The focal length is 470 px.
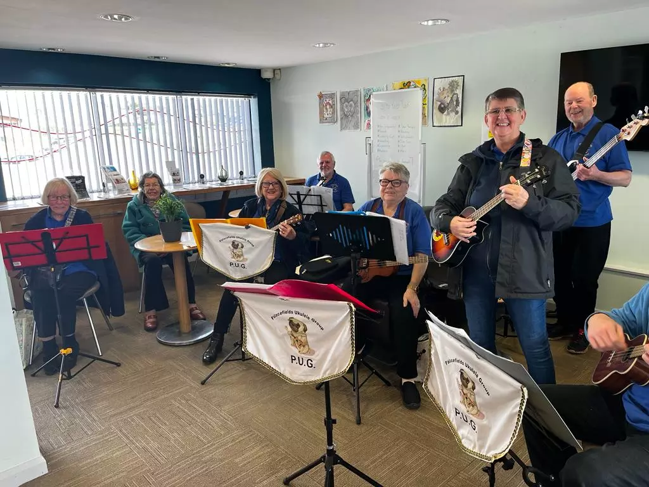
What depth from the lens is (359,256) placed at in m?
2.47

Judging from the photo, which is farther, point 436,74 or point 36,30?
point 436,74

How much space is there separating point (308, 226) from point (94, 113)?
309 centimetres

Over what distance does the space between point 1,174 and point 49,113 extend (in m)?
0.76

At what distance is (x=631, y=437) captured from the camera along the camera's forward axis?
1.32 metres

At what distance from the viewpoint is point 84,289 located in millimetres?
3207

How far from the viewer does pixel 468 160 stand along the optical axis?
2076mm

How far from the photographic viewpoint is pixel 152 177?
3.85 m

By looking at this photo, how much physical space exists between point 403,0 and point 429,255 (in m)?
1.59

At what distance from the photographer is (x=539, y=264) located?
1.90 m

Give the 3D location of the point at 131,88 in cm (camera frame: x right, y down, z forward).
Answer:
(-209, -168, 510)

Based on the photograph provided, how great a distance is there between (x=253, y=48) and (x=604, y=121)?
3.09 m

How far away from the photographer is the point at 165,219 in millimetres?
3654

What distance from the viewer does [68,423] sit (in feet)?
8.12

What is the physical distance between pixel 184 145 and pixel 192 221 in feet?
9.97

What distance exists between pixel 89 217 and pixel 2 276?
5.05 ft

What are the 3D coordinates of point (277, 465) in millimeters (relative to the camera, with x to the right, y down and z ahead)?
(-211, 989, 2105)

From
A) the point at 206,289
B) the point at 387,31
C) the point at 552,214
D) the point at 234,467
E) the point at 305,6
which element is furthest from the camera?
the point at 206,289

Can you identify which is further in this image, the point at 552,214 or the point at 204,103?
the point at 204,103

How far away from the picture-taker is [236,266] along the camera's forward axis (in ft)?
9.66

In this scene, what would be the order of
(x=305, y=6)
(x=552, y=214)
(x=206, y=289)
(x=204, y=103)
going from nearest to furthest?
(x=552, y=214) → (x=305, y=6) → (x=206, y=289) → (x=204, y=103)

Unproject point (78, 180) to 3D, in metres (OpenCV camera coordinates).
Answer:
(-2.44, -0.63, 4.68)

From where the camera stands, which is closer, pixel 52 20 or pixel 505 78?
pixel 52 20
